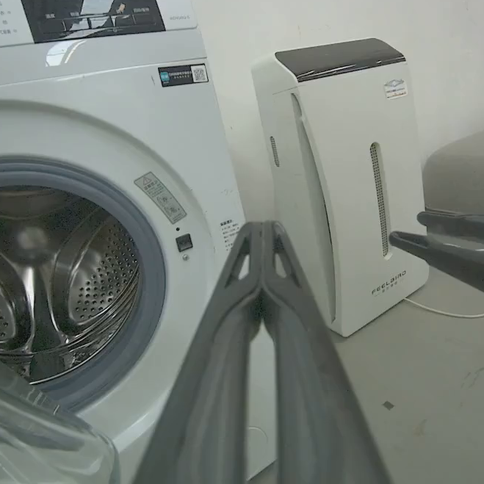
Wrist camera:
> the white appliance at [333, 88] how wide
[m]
0.406
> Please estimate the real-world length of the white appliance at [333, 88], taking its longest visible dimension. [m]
0.737
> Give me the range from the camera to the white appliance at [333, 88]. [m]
0.799
